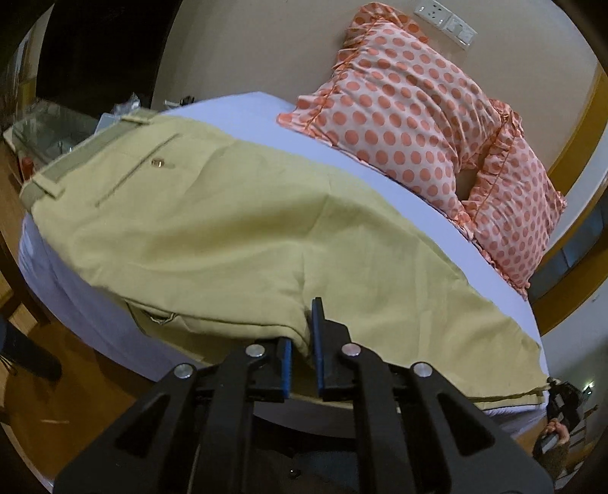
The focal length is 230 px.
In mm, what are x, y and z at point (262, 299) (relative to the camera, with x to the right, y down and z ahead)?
(-18, 22, 105)

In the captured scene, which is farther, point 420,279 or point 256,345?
point 420,279

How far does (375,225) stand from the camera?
23.5 cm

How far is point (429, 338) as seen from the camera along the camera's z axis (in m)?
0.197

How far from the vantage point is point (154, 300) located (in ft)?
0.309

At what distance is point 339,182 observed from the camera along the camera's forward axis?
0.808ft

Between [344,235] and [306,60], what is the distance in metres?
0.561

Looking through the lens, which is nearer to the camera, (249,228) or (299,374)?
(299,374)

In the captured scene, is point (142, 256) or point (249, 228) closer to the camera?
point (142, 256)

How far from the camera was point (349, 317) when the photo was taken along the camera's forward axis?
0.169 metres

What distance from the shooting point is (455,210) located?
479 mm

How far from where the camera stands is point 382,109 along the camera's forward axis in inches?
15.14

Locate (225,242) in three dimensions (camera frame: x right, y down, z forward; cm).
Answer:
(-4.9, -0.6, 14.2)

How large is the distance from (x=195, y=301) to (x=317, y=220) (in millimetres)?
124

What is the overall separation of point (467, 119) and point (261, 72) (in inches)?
22.11

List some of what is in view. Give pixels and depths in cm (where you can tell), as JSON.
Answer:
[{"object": "pale sheet", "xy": [266, 114], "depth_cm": 38.6}, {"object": "cluttered glass table", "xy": [49, 129]}]

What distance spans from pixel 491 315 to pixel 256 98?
0.637 meters

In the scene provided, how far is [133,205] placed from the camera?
12.2cm
